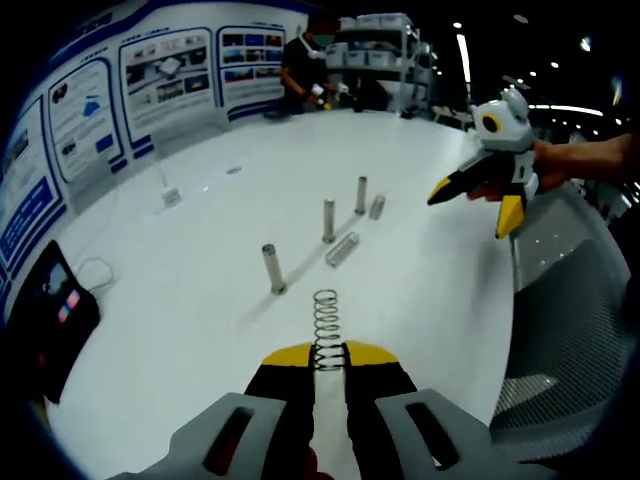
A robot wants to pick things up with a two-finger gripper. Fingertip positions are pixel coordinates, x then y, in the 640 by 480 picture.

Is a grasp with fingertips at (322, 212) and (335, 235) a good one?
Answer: Yes

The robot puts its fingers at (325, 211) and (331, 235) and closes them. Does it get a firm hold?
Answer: Yes

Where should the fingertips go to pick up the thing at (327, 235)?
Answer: [[314, 219], [343, 224]]

